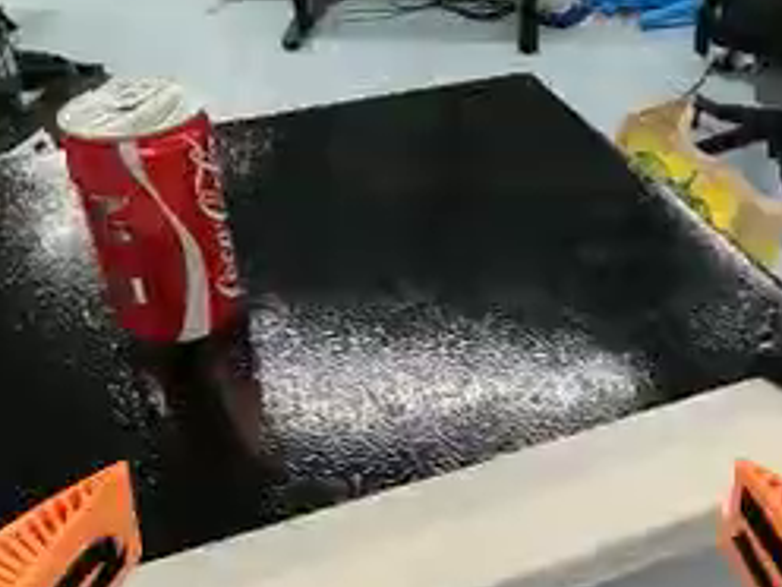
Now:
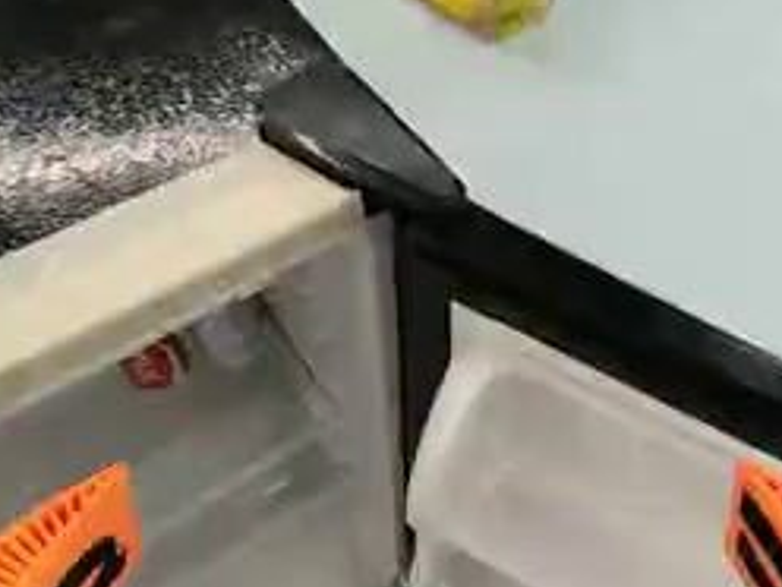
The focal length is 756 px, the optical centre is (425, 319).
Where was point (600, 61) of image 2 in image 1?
out of view
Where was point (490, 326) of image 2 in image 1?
out of view
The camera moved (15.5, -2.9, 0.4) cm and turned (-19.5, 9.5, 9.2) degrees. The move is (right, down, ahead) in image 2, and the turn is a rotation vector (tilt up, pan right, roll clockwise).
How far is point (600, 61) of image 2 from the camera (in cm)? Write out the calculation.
Same point in image 1: out of view, so can't triangulate
Depth ~ 154.2 cm
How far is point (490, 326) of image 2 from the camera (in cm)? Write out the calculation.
Same point in image 1: out of view, so can't triangulate
Depth ~ 32.3 cm
